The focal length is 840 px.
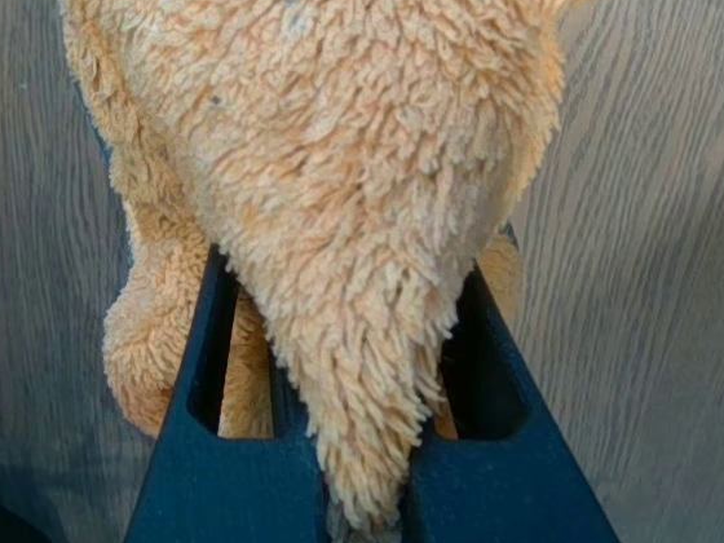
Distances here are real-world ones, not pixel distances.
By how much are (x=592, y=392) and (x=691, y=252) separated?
9.9 cm

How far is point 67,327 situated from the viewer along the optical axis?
0.46 meters

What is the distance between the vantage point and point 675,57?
405 mm

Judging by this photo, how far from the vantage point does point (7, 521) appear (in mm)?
512

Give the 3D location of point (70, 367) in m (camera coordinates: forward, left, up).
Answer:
(0.468, 0.168, -0.056)

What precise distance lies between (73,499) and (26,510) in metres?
0.03

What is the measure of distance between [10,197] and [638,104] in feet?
1.04

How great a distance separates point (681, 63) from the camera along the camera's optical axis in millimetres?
406

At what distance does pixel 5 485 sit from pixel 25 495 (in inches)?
0.55

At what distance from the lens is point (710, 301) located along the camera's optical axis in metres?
0.47

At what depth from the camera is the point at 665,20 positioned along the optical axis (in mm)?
395

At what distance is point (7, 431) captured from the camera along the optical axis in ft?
1.60

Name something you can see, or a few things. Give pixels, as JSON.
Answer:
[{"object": "cloth", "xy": [338, 75]}]

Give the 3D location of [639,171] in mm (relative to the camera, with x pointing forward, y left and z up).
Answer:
(433, -136, 51)

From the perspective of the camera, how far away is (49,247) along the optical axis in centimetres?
43.0
